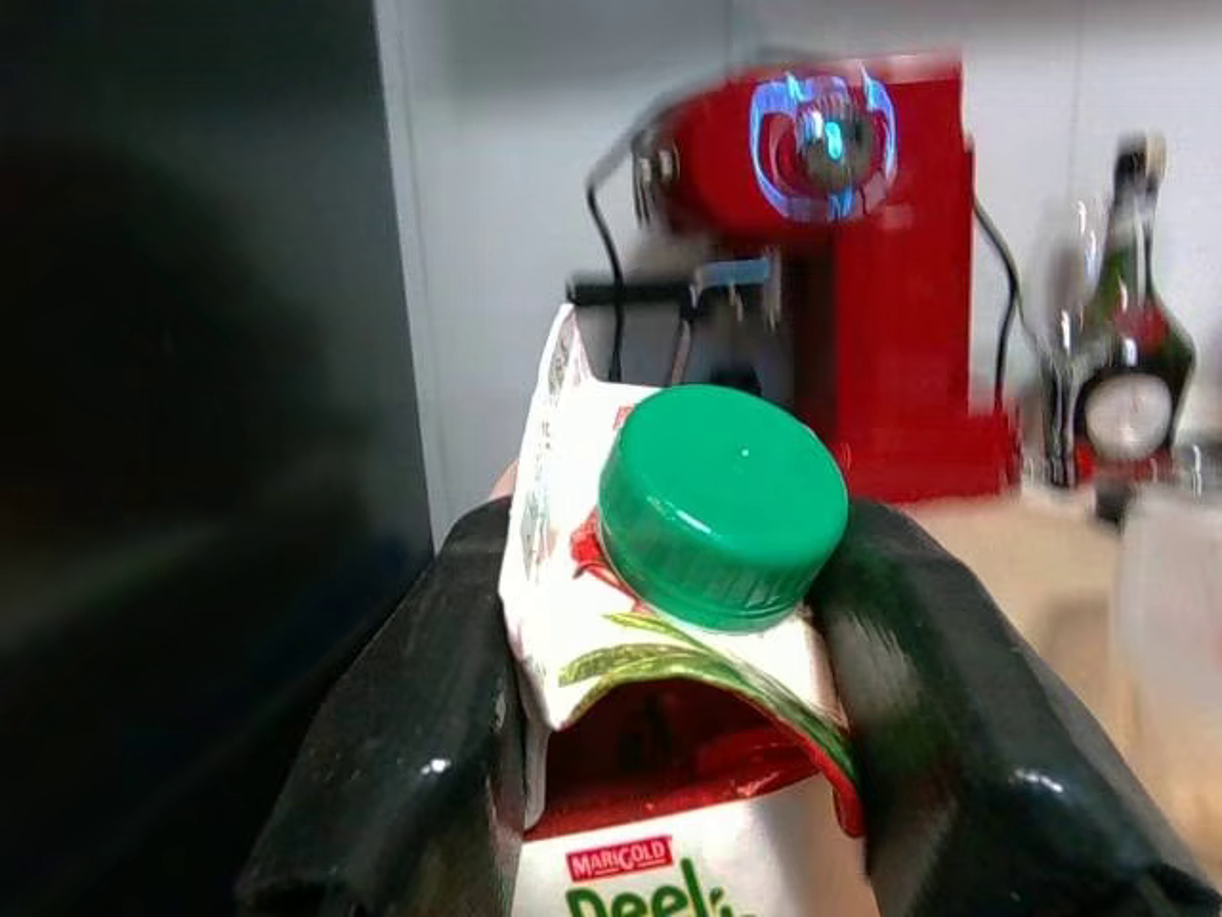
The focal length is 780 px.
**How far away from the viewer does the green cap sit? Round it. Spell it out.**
eight centimetres

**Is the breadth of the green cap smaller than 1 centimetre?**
no

